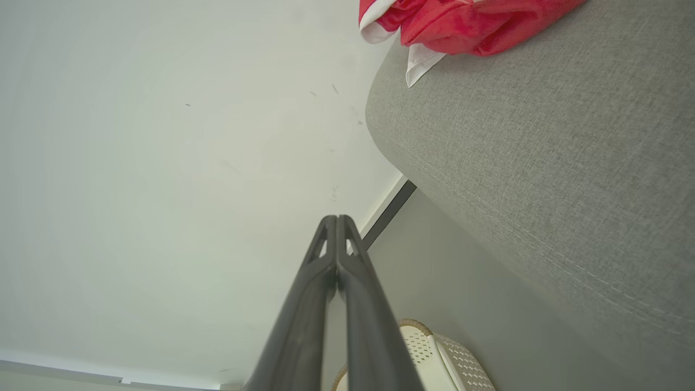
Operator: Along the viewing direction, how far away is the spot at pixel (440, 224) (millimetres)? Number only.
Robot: 646
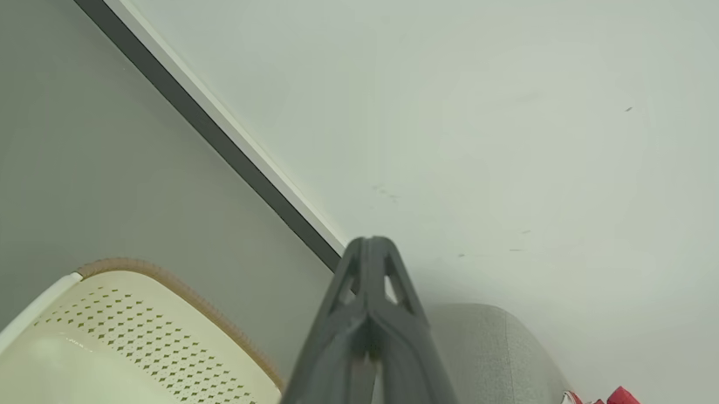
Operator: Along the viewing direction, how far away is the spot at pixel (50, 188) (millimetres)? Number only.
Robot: 488
